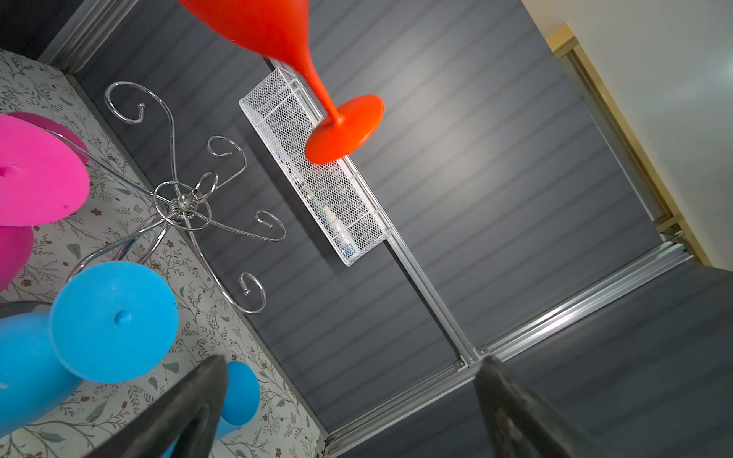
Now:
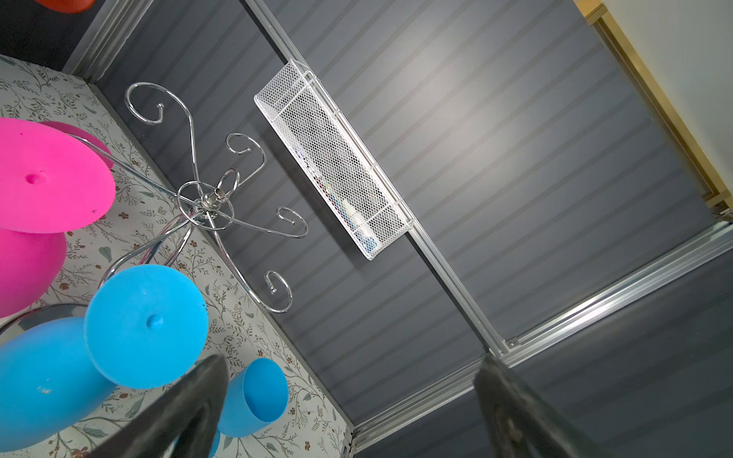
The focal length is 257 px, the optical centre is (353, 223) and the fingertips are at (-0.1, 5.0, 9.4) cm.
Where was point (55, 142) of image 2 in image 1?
[28, 135]
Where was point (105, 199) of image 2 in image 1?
[77, 194]
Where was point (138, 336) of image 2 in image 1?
[105, 332]
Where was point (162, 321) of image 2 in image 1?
[130, 318]
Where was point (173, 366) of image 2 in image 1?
[139, 363]
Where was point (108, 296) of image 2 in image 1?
[77, 290]
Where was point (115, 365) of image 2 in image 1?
[81, 360]
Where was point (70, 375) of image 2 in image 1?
[31, 371]
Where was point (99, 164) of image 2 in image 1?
[73, 159]
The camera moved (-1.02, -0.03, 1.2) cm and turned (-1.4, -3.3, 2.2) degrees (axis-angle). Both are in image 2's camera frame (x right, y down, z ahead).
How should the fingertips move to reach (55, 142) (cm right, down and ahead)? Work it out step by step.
Match in image 1: (28, 135)
Lens distortion: small
Corrected for the turn = (28, 135) rotated by (1.4, 3.3, -2.2) degrees = (59, 146)
Parallax in x = 59 - 55 = 4 px, too small to triangulate
Estimated depth ≈ 17.7 cm
Right of the camera ≈ -20.5 cm
Down from the camera ≈ -5.2 cm
From the fingertips = (right, down, depth) - fingertips = (-20.5, -5.2, 17.7) - (-0.1, 5.0, 9.4) = (-20.4, -10.2, 8.3) cm
Between the fingers? no
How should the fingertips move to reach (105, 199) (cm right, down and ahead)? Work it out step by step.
Match in image 1: (77, 194)
Lens distortion: small
Corrected for the turn = (77, 194) rotated by (1.4, 3.3, -2.2) degrees = (105, 199)
Parallax in x = 105 - 105 = 0 px, too small to triangulate
Estimated depth ≈ 18.7 cm
Right of the camera ≈ -18.0 cm
Down from the camera ≈ -1.6 cm
From the fingertips = (right, down, depth) - fingertips = (-18.0, -1.6, 18.7) - (-0.1, 5.0, 9.4) = (-17.9, -6.6, 9.3) cm
Between the fingers? no
